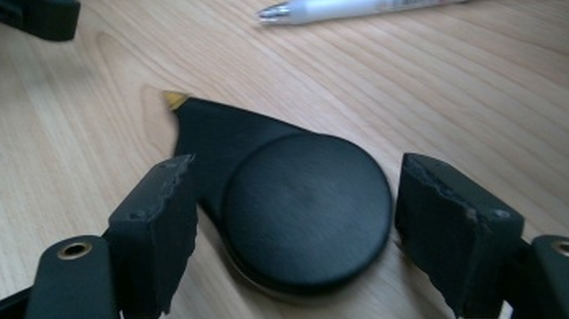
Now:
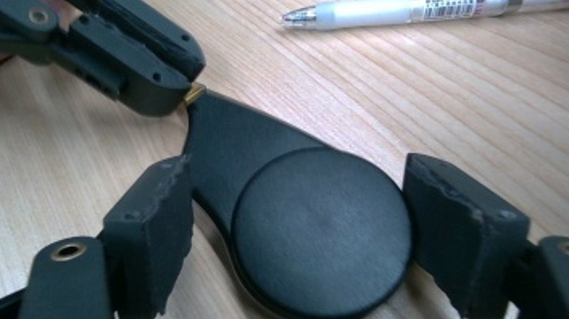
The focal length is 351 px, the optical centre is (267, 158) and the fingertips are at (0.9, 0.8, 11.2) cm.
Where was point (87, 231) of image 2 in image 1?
[77, 218]
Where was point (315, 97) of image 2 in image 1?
[288, 87]
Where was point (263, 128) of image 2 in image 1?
[244, 122]
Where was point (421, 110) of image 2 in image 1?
[387, 93]
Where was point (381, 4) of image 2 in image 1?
out of view
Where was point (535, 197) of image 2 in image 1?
[492, 169]
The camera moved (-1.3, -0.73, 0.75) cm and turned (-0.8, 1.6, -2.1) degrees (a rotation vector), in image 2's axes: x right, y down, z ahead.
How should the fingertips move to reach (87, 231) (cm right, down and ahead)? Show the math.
Same point in image 1: (77, 218)
Lens distortion: small
Without the rotation = (77, 218) rotated by (0.8, -1.6, 2.1) degrees = (63, 207)
Shift in x = 63 - 87 = -24 px
Pixels from centre = 63 - 267 = -204 px
Depth = (focal length · move right - pixels from centre · move ahead) / shift = (351 · (-1.3) - (-204) · 0.75) / (-24) = (-456.3 - (-153)) / (-24) = -303.3 / (-24) = 12.6 cm
Right of the camera = (x - centre x) · depth / focal length = (87 - 267) · 12.6 / 351 = -6.5 cm
Down from the camera = (y - centre y) · depth / focal length = (231 - 158) · 12.6 / 351 = 2.6 cm
Offset = (right, down, depth) - fingertips = (-6.5, 2.6, 12.6) - (0.9, 0.8, 11.2) = (-7.4, 1.8, 1.4) cm
Between the fingers? no
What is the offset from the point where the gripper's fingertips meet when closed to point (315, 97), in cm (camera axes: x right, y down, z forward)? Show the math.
Same point in image 1: (288, 87)
Lens distortion: small
Without the rotation = (288, 87) rotated by (0.8, -1.6, 2.1) degrees = (281, 83)
Shift in x = 281 - 315 = -34 px
Pixels from centre = 281 - 267 = 14 px
Depth = (focal length · move right - pixels from centre · move ahead) / shift = (351 · (-1.3) - 14 · 0.75) / (-34) = (-456.3 - 10.5) / (-34) = -466.8 / (-34) = 13.7 cm
Right of the camera = (x - centre x) · depth / focal length = (315 - 267) · 13.7 / 351 = 1.9 cm
Down from the camera = (y - centre y) · depth / focal length = (97 - 158) · 13.7 / 351 = -2.4 cm
Offset = (right, down, depth) - fingertips = (1.9, -2.4, 13.7) - (0.9, 0.8, 11.2) = (1.0, -3.2, 2.5) cm
Between the fingers? no
